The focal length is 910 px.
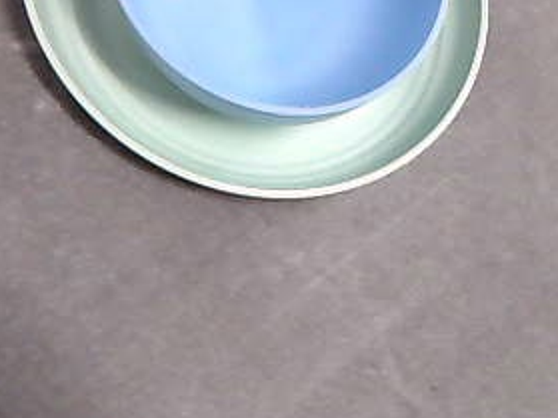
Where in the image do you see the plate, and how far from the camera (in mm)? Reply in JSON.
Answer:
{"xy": [273, 151], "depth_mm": 392}

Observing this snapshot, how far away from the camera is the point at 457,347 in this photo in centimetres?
37.4

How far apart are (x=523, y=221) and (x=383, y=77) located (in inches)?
3.84

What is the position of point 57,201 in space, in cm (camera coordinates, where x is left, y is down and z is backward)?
(8.5, -0.3, -35.7)

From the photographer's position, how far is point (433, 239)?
15.72 inches

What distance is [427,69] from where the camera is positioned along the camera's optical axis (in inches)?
17.00

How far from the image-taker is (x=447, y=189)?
41.6cm

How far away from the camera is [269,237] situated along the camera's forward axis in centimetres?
37.7

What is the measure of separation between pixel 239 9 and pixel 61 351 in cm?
18.7

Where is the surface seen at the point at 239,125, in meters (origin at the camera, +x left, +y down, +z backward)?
(0.017, -0.036, -0.398)

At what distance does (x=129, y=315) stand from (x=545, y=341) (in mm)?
179

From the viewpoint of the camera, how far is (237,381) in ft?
1.115

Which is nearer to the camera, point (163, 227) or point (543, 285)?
point (163, 227)

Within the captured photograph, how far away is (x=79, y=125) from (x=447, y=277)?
16.7 centimetres

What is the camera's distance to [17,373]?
1.046 feet

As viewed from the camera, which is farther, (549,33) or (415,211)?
(549,33)

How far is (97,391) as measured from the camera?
1.061ft

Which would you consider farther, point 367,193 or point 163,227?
point 367,193
